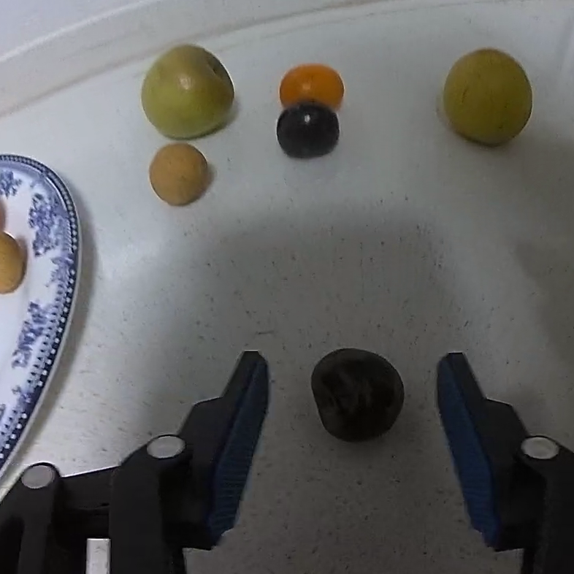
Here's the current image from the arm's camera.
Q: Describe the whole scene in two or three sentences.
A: A gripper with two dark fingers is open around a dark, roundish object on a speckled white surface. Farther back are two greenish round fruits, a small tan round item, and a small orange item behind a small black one. Part of a white plate with a blue pattern is at the left edge, with tan round items on it.
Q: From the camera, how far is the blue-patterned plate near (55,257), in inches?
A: 6.2
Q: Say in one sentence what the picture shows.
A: The picture shows an open gripper over a white surface with several round, fruit-like items on it and part of a blue-and-white plate at the left.
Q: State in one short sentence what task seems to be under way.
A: The gripper seems to be about to pick up a dark, roundish object from a white surface.
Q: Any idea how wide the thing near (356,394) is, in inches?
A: 1.0
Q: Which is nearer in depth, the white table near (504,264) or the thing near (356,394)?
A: thing near (356,394)
